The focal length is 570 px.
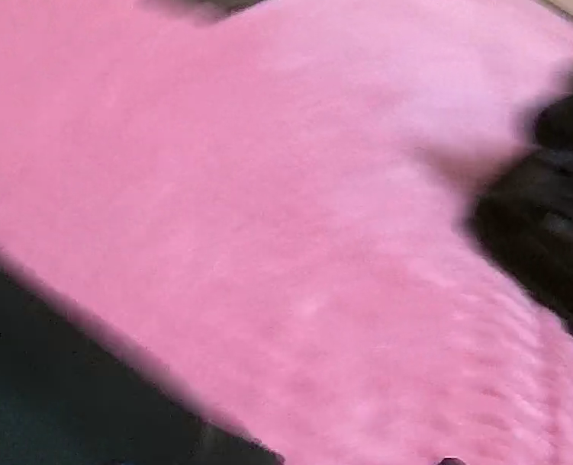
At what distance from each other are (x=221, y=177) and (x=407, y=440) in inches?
6.74

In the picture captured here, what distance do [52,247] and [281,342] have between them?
111 mm

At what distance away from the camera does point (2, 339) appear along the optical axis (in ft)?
0.66

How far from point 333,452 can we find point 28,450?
11.5cm

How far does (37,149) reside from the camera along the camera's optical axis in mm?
287

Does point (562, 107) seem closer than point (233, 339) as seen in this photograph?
No

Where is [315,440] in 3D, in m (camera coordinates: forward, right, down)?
(0.207, 0.011, 0.079)

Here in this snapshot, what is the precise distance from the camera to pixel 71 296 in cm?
22.4

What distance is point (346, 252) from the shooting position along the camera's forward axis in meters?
0.29

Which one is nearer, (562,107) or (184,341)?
(184,341)

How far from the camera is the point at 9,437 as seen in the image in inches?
6.82

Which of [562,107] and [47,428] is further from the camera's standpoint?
[562,107]

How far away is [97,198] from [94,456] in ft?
0.44

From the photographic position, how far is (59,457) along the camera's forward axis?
6.86 inches

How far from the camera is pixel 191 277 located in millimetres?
252

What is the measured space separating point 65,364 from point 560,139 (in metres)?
0.30

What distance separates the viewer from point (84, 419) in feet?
0.62

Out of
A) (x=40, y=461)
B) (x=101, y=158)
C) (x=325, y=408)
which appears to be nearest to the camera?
(x=40, y=461)

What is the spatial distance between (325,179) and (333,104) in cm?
9.7

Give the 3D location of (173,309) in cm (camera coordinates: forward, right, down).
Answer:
(23.6, -4.8, 3.2)

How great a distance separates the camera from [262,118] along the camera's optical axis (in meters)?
0.37

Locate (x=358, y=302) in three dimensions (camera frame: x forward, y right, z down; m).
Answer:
(0.269, 0.035, 0.033)

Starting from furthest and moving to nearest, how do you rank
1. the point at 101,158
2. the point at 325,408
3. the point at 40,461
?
the point at 101,158, the point at 325,408, the point at 40,461
